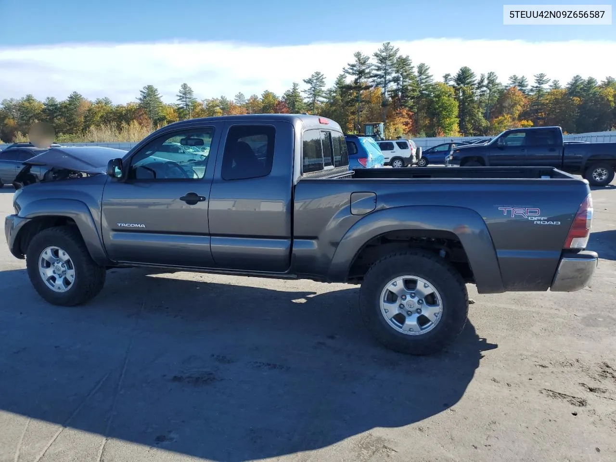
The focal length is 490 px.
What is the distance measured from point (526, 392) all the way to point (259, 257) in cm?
243

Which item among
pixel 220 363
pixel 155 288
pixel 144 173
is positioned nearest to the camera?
pixel 220 363

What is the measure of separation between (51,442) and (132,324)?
6.34ft

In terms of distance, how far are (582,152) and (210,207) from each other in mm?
15421

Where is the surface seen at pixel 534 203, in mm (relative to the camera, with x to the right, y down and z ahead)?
(1699, -207, 3648)

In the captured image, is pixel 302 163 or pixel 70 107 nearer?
pixel 302 163

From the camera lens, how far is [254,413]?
3.26m

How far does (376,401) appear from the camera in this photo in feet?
11.1

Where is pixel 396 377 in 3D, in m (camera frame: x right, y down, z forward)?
(0.68, 1.12, 3.73)

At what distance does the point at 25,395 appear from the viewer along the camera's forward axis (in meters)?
3.50

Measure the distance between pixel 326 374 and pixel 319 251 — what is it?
3.48ft

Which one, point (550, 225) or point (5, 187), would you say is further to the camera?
point (5, 187)

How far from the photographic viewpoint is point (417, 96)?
70.9 m

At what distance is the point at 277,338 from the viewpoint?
177 inches

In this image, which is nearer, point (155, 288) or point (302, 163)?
point (302, 163)

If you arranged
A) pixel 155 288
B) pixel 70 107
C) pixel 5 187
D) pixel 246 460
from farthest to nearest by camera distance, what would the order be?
pixel 70 107 > pixel 5 187 > pixel 155 288 > pixel 246 460

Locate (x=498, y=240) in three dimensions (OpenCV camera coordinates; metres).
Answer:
(1.48, 0.08, 3.77)

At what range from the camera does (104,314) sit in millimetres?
5133

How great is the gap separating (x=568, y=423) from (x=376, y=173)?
11.0 feet

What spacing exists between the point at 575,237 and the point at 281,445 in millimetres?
2582

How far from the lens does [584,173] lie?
1658 centimetres

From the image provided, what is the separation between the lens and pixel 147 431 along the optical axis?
3.05 m

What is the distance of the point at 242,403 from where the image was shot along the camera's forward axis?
3.38 metres
